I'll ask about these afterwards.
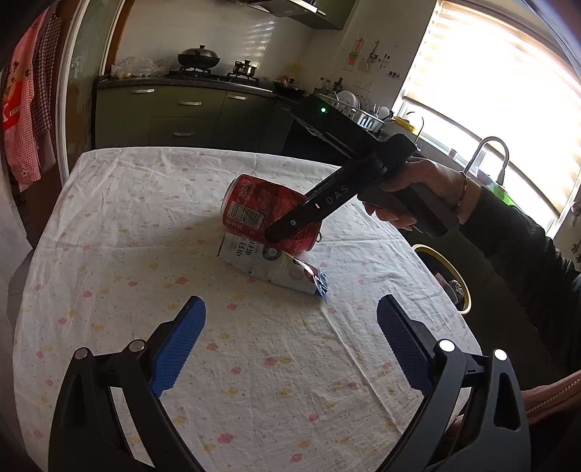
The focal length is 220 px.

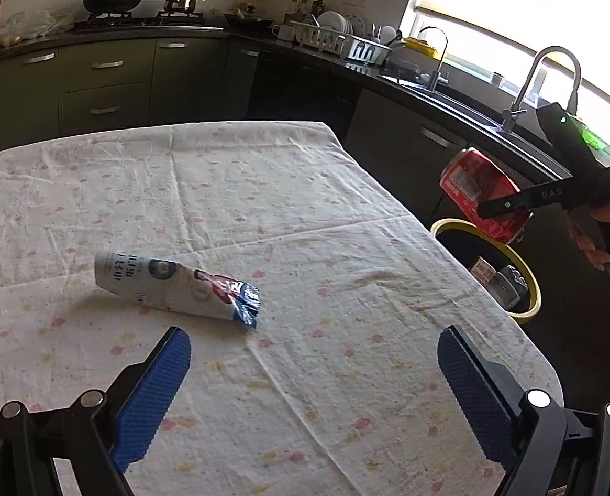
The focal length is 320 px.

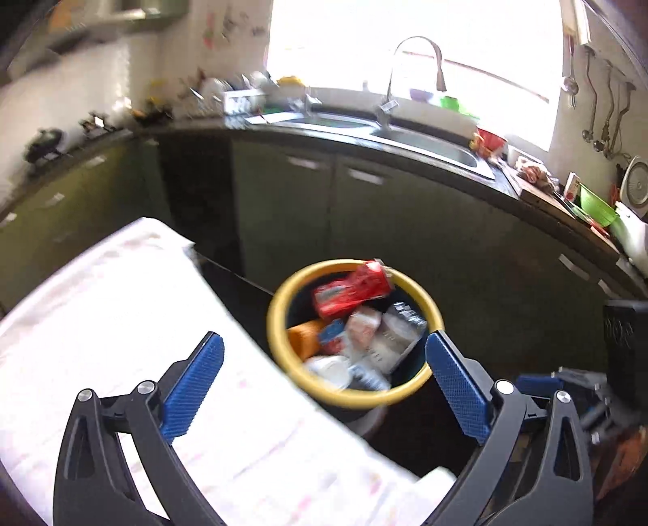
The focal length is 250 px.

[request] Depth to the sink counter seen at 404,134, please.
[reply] ~79.9cm
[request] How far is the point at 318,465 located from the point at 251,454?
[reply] ~5.2cm
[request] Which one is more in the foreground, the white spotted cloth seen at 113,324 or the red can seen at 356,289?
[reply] The white spotted cloth
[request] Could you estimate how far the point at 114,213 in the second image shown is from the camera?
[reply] ~27.4cm
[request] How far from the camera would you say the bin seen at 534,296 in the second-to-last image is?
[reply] ~43.9cm
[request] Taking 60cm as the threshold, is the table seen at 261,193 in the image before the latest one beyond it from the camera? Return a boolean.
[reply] False
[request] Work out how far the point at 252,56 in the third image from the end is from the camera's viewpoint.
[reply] ~145.3cm
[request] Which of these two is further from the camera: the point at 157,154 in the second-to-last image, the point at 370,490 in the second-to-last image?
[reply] The point at 157,154 in the second-to-last image
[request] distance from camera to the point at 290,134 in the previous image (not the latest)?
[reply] ~49.0cm
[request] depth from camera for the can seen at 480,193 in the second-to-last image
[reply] ~32.2cm
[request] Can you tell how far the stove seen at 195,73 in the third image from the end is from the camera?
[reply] ~115.7cm
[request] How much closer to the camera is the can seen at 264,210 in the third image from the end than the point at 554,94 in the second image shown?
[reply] 68.8cm
